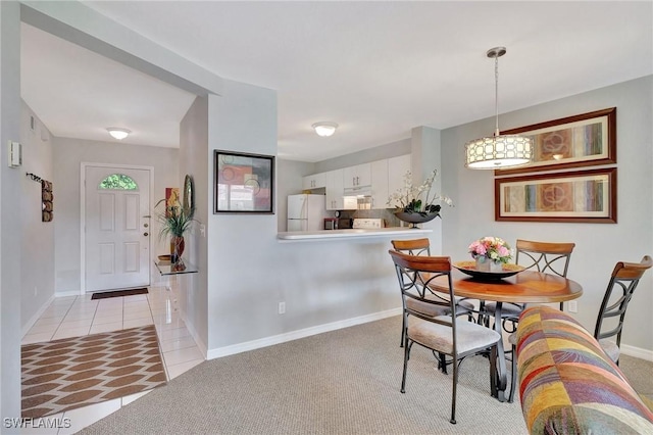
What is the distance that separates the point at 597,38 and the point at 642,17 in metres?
0.23

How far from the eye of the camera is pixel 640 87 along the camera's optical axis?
273 centimetres

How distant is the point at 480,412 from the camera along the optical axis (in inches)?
77.1

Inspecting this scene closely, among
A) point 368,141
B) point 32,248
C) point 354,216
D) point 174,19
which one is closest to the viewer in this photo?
point 174,19

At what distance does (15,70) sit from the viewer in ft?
4.84

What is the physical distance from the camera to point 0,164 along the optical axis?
1333 millimetres

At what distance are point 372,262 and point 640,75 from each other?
294 cm

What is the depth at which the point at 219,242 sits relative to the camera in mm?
2738

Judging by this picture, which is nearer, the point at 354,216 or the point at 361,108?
the point at 361,108

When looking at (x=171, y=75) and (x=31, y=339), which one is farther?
(x=31, y=339)

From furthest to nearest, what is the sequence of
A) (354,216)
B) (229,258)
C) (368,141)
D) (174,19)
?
(354,216)
(368,141)
(229,258)
(174,19)

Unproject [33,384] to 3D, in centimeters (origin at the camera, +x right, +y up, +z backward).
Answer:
(-212, -120, -228)

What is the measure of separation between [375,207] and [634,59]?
3.32 metres

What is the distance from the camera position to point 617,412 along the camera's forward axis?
1.85 ft

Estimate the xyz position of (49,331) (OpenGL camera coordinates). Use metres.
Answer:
(-2.95, -1.21, -3.36)

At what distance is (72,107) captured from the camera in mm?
3482

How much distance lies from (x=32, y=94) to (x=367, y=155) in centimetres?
451

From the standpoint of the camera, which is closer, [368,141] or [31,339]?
[31,339]

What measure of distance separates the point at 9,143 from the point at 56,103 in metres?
2.59

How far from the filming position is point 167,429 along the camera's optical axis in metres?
1.80

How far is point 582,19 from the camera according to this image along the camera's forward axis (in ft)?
6.46

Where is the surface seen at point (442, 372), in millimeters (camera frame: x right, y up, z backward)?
(896, -1196, -2443)

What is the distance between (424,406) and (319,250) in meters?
1.70
